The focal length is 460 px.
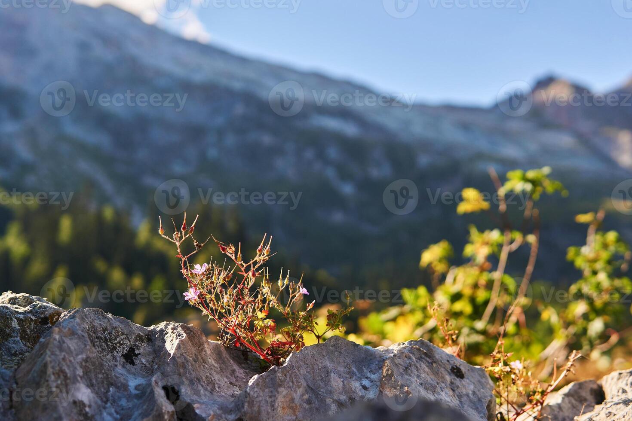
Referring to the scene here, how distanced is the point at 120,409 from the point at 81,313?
2.10 feet

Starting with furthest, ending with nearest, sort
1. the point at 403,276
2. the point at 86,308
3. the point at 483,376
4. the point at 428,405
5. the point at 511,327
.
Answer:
1. the point at 403,276
2. the point at 511,327
3. the point at 483,376
4. the point at 86,308
5. the point at 428,405

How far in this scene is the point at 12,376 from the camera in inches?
99.9

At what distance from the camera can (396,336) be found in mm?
5848

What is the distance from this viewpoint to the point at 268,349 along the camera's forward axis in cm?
335

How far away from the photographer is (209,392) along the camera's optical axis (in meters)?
2.84

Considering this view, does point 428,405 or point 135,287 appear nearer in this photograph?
point 428,405

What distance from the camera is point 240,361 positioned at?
3.46 metres

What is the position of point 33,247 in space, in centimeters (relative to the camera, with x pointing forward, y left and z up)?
(5175, 3203, -422)

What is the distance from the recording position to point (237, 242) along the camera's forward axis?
4572 cm

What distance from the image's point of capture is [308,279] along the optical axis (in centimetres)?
4197

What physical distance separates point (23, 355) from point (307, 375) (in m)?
1.76

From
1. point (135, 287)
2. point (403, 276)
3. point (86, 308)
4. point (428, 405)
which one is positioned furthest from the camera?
point (403, 276)

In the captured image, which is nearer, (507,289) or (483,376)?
(483,376)

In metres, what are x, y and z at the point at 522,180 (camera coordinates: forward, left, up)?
(5.77, -2.62, 0.38)

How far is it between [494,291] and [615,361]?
3.01 meters

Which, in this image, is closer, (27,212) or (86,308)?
(86,308)

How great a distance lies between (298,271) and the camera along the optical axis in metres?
31.9

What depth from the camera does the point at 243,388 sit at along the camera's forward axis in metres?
3.10

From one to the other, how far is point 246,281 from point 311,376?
31.0 inches

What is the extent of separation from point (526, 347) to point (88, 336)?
5308 millimetres

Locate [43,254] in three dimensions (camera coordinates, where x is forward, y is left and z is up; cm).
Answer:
(4878, 2913, -471)

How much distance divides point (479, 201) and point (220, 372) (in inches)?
186
